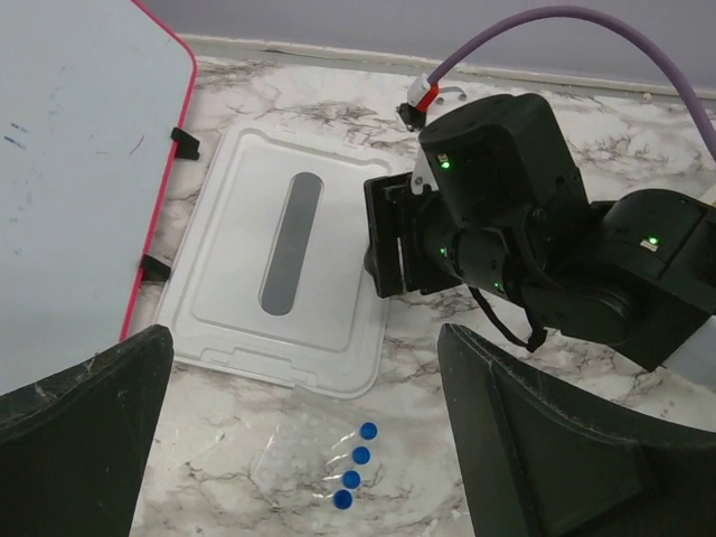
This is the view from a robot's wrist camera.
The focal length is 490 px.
Operator: What distance is the spot at pixel <107, 406> from the camera at? In mm, please.
Robot: 99 mm
Operator: Judging from the image, how far is the spot at pixel <107, 406> from the spot at pixel <176, 143>? In mm, please.
Robot: 460 mm
Operator: Guess how far the spot at pixel <16, 241> is from the lens. In mm, please.
Robot: 355 mm
